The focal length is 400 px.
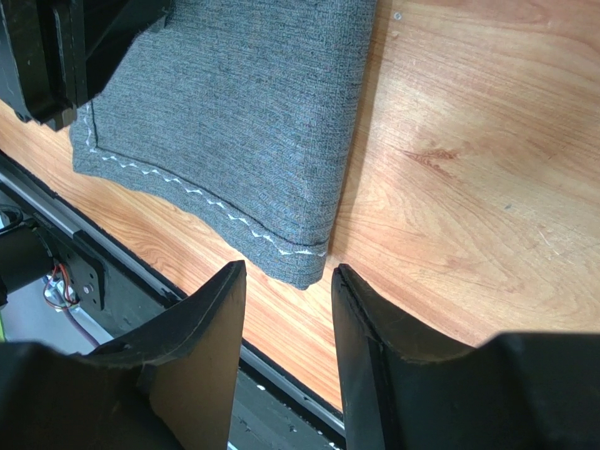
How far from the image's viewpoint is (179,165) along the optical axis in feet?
0.86

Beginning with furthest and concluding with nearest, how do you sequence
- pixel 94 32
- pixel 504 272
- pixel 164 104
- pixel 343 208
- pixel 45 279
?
1. pixel 45 279
2. pixel 164 104
3. pixel 343 208
4. pixel 504 272
5. pixel 94 32

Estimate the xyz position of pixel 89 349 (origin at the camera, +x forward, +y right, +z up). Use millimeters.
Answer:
(542, -290, -171)

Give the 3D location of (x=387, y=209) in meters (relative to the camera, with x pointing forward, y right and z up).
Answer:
(0.202, 0.044, 0.008)

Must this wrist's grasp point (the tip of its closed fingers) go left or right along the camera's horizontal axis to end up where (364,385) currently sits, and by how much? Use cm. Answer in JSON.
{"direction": "right", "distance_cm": 1.8}

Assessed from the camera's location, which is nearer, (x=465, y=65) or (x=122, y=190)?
(x=465, y=65)

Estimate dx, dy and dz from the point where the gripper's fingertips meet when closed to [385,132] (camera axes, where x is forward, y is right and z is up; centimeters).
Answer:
(3.7, 4.4, 5.9)

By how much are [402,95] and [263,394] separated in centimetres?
26.9

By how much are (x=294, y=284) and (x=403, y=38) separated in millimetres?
133

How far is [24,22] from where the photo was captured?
0.11 metres

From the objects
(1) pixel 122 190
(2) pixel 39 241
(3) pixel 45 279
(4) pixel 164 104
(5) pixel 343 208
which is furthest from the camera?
(3) pixel 45 279

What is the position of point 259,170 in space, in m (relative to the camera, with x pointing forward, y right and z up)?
(0.217, -0.022, 0.029)

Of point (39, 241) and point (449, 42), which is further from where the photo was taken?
point (39, 241)

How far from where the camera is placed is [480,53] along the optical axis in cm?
15.3

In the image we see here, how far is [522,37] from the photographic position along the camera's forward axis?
14.4cm

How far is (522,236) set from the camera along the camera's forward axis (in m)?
0.17

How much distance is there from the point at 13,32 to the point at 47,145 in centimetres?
30.7

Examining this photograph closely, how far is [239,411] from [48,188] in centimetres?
30.3

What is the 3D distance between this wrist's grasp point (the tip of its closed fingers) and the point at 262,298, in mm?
146

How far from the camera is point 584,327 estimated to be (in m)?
0.17

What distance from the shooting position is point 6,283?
1.332 ft

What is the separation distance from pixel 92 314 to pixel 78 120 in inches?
10.28

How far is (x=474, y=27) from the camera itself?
15.0cm

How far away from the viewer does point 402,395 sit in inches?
2.11

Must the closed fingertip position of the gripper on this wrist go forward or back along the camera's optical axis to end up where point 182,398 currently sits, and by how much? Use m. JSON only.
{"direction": "back", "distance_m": 0.084}

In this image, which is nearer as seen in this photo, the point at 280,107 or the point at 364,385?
the point at 364,385

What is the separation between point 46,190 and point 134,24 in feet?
1.04
